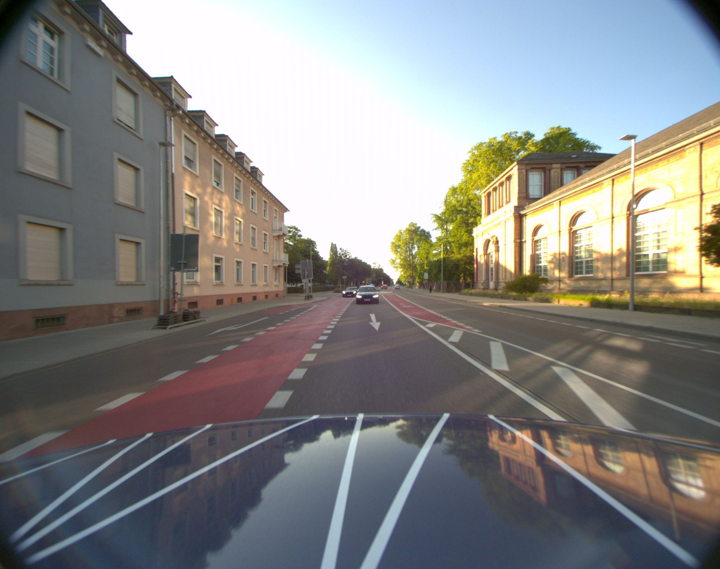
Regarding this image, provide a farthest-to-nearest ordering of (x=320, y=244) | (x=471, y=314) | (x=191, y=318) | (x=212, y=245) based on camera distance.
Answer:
(x=320, y=244)
(x=212, y=245)
(x=471, y=314)
(x=191, y=318)

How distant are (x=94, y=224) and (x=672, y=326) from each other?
862 inches

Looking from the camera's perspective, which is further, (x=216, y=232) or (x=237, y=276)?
(x=237, y=276)

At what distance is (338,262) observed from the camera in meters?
57.3

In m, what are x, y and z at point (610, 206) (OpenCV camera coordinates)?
(19.15, -6.18, 19.39)

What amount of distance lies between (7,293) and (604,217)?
32577 millimetres

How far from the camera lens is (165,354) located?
265 inches

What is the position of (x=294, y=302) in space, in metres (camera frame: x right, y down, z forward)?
(-6.15, 1.43, 23.28)

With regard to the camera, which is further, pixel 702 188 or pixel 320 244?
pixel 320 244

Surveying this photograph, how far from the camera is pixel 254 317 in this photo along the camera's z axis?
47.2ft

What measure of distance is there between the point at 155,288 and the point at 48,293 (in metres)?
4.26

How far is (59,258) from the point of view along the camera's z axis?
8746mm

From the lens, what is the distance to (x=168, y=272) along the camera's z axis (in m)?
13.2

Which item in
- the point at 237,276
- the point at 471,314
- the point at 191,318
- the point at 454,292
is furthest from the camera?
the point at 454,292

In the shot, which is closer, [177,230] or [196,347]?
[196,347]

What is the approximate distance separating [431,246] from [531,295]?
3788 centimetres

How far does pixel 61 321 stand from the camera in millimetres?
8714

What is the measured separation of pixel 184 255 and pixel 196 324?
9.90ft

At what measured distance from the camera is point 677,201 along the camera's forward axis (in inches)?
607

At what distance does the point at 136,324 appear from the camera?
1120 cm

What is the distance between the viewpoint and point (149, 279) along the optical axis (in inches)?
480

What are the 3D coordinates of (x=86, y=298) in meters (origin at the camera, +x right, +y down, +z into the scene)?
(-10.28, 0.41, 9.46)

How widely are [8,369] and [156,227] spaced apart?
8843mm
